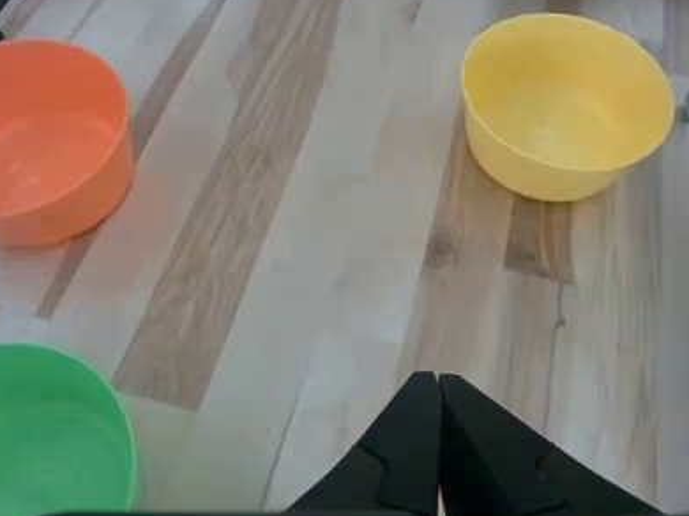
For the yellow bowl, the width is 114 mm.
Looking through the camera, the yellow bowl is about 366 mm away.
